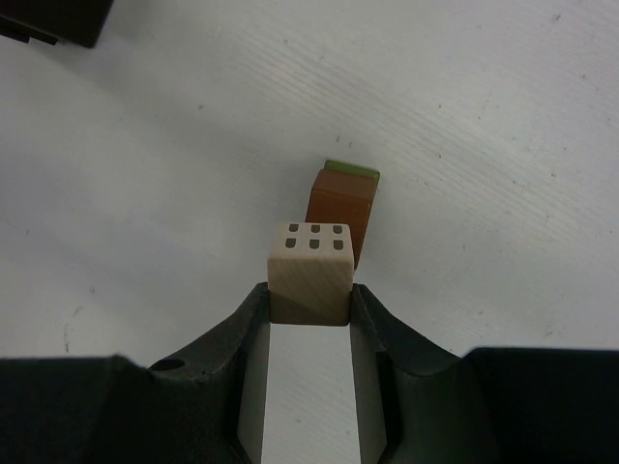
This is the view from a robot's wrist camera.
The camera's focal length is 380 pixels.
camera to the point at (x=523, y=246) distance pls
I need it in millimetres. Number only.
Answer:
223
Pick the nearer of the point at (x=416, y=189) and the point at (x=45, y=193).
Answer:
point at (x=416, y=189)
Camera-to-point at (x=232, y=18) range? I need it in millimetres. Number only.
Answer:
221
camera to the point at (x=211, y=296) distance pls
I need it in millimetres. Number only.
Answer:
260
